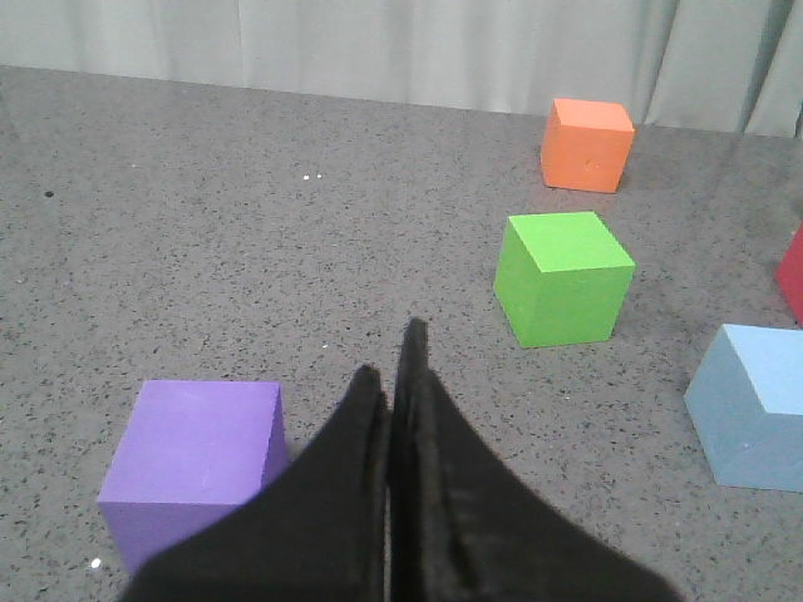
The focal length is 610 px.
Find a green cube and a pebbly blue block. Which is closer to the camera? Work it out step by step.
Green cube: pixel (565, 272), depth ≈ 35.6 cm
Pebbly blue block: pixel (745, 389), depth ≈ 30.2 cm
Depths: 30.2 < 35.6
Closer to the camera: pebbly blue block
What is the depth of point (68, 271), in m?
0.422
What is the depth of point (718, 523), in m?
0.304
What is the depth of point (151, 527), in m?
0.239
